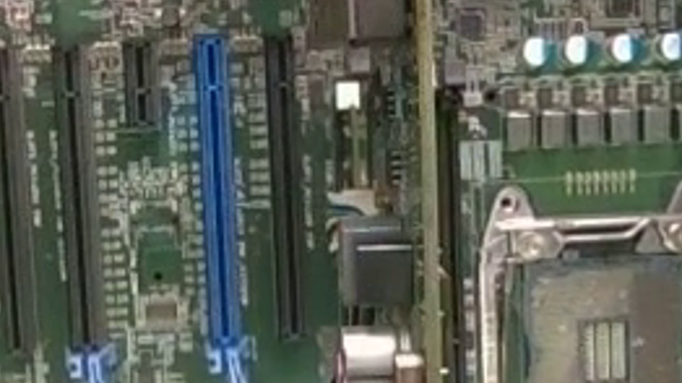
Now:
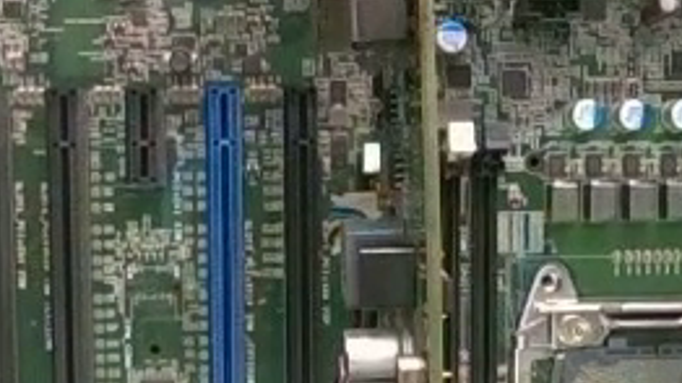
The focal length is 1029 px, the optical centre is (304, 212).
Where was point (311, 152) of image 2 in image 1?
[290, 93]
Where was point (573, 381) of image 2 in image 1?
[532, 291]
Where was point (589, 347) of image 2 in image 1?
[545, 260]
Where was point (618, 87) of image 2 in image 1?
[564, 26]
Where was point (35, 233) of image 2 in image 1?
[46, 176]
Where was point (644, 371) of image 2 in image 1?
[595, 280]
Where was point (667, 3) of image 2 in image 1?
out of view
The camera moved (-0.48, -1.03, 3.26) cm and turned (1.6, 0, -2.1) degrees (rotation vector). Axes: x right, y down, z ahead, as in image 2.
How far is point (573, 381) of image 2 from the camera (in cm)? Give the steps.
Same point in image 1: (532, 291)
Lens distortion: small
Corrected for the turn = (532, 291) rotated by (-1.6, 0, 2.1) degrees = (529, 328)
Disparity in y = 328 - 381 = -53 px
Pixels from centre = 328 - 212 = 116 px
Depth = (focal length * move down - pixels from centre * move ahead) / disparity = (1029 * (-1.03) - 116 * 3.26) / (-53) = (-1059.87 - 378.16) / (-53) = -1438.03 / (-53) = 27.1 cm
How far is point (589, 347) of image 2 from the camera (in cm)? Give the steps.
Same point in image 1: (545, 260)
Lens distortion: small
Corrected for the turn = (545, 260) rotated by (-1.6, 0, 2.1) degrees = (543, 298)
Disparity in y = 298 - 347 = -49 px
Pixels from centre = 298 - 212 = 86 px
Depth = (focal length * move down - pixels from centre * move ahead) / disparity = (1029 * (-1.03) - 86 * 3.26) / (-49) = (-1059.87 - 280.36) / (-49) = -1340.23 / (-49) = 27.4 cm
